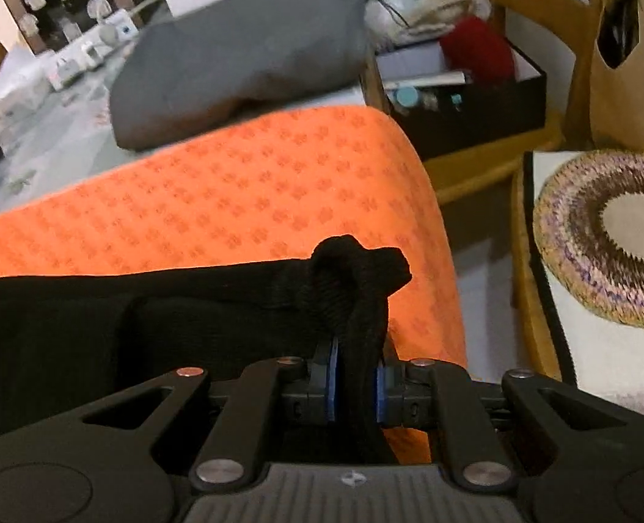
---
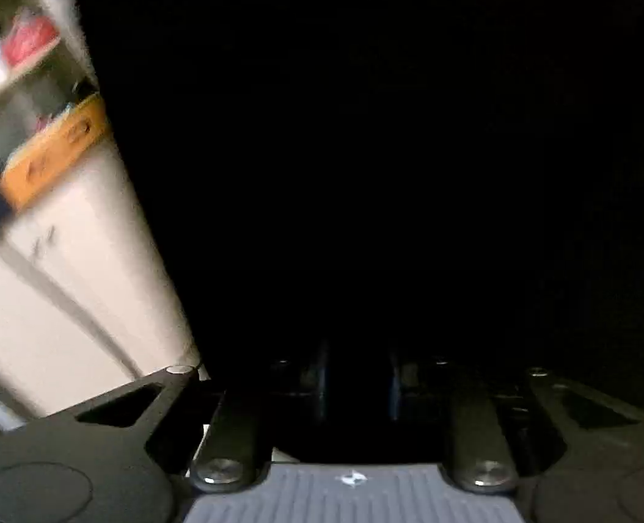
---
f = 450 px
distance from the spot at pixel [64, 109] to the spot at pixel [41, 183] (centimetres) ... 26.8
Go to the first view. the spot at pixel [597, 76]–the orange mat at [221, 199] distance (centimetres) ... 55.6
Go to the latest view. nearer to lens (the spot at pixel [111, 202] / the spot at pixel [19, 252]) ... spot at pixel [19, 252]
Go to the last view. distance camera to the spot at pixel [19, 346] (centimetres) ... 112.0
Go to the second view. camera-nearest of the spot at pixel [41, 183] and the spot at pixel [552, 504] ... spot at pixel [552, 504]
